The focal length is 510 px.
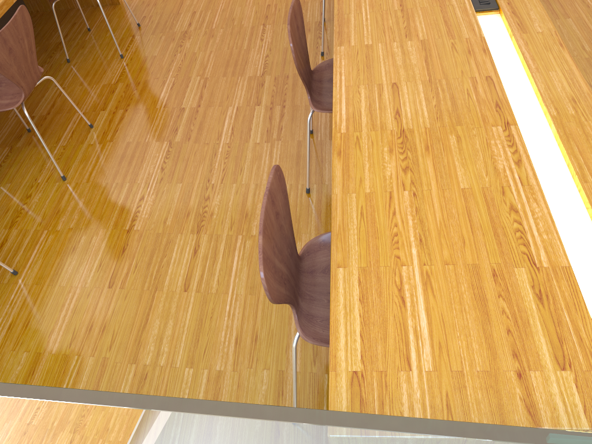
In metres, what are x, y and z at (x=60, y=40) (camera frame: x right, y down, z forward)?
(-1.61, -1.24, 3.51)

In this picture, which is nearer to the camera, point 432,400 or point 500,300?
point 432,400

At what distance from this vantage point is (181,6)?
12.0 feet

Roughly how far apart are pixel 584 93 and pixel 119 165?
199cm

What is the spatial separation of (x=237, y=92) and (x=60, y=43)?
1.52 metres

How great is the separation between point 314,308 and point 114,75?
2.35m

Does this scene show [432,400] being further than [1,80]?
No

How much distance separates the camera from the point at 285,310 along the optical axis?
1.83m

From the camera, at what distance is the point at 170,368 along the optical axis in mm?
1733

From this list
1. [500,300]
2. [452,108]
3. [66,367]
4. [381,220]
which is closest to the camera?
[500,300]

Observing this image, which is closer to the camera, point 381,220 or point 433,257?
point 433,257

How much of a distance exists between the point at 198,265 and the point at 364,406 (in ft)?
3.92

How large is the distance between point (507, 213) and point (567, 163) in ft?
0.86

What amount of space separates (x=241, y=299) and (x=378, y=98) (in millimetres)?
861

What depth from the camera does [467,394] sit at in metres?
0.95

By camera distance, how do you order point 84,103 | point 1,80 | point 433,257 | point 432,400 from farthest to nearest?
1. point 84,103
2. point 1,80
3. point 433,257
4. point 432,400

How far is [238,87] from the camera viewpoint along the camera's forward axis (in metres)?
2.85

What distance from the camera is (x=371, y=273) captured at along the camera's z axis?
1.16 meters

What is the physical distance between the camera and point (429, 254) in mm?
1175

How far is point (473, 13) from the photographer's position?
189 centimetres

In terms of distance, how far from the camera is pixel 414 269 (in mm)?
1152

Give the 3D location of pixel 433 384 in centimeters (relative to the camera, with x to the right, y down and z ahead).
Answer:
(26, 31, 97)

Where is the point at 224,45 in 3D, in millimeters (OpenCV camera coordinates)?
(-444, -1097, 3185)
